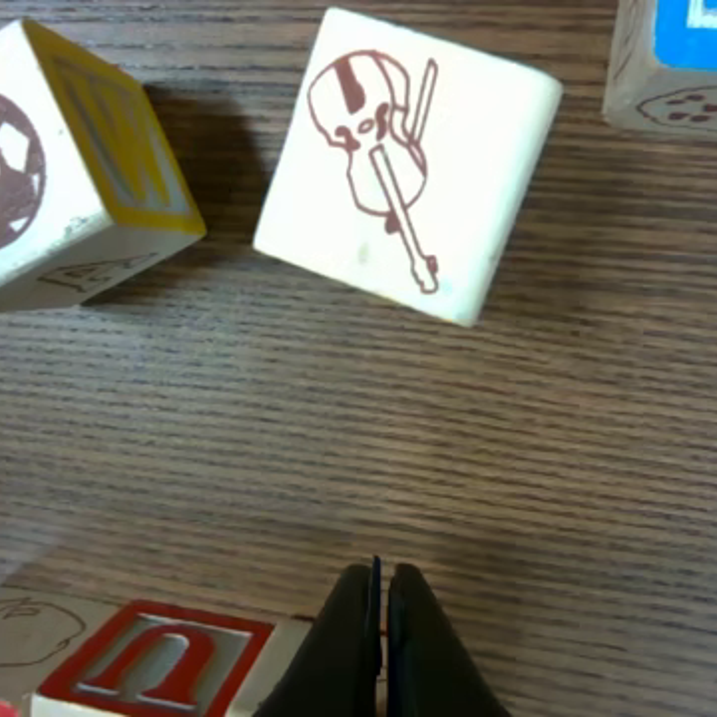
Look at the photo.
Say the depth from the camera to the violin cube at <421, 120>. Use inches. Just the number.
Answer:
2.9
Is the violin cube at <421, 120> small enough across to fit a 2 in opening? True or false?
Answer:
true
